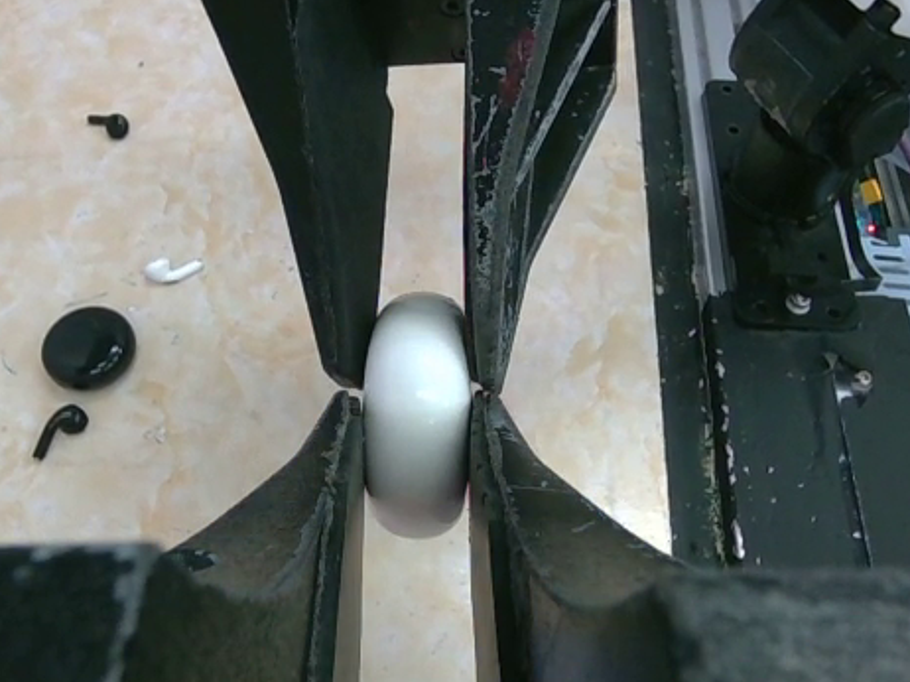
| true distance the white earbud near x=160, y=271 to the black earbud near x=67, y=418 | 10cm |
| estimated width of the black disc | 5cm |
